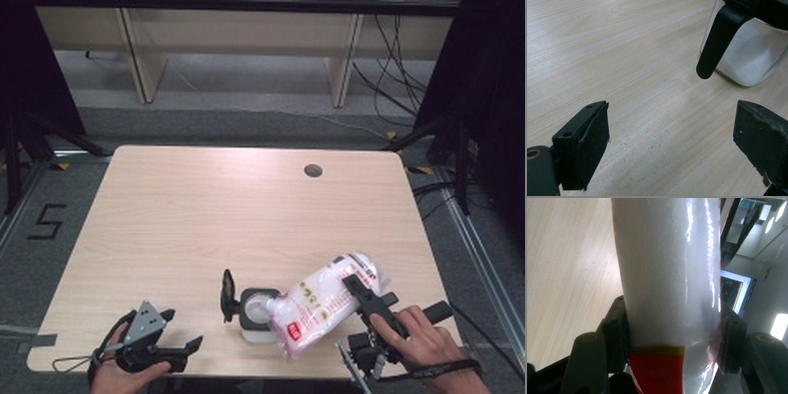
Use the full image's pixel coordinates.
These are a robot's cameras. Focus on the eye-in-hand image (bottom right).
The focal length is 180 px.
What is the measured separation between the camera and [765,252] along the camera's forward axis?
4215 mm

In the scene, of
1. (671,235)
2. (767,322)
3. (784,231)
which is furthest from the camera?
(784,231)

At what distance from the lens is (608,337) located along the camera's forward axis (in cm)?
7.5

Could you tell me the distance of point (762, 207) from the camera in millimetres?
3721

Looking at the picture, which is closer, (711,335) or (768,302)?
(711,335)

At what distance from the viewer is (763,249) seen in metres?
4.218

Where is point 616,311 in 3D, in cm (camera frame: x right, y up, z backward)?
(-2.0, -0.8, -8.6)

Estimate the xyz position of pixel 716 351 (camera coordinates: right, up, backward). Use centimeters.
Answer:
(2.7, -2.6, -8.3)

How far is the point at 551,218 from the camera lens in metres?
0.172

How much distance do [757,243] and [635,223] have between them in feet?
16.338

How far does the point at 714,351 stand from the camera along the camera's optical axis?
83 millimetres

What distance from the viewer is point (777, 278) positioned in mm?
3786

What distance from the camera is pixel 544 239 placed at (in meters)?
0.174

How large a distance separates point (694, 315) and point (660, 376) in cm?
3.0

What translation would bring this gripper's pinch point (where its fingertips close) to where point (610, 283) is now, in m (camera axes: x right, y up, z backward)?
(-0.092, 0.030, -0.216)

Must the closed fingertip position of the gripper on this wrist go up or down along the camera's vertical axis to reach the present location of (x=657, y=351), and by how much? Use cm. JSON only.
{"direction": "down", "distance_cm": 1.7}

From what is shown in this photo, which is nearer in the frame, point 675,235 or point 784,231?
point 675,235

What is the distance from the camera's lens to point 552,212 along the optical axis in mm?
172

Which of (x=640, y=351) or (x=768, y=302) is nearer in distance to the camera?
(x=640, y=351)

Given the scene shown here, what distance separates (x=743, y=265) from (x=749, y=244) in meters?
0.516

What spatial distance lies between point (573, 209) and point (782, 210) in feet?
16.781

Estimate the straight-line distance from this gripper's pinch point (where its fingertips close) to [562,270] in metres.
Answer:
0.158

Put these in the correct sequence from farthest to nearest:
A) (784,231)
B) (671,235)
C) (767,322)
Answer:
(784,231) → (767,322) → (671,235)

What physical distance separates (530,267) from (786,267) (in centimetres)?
443.0

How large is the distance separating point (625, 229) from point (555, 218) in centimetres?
15.1

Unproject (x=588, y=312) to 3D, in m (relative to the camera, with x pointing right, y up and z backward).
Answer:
(-0.117, -0.028, -0.296)

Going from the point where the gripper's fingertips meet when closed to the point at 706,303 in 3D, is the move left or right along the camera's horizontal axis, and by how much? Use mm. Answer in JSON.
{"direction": "right", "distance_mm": 17}
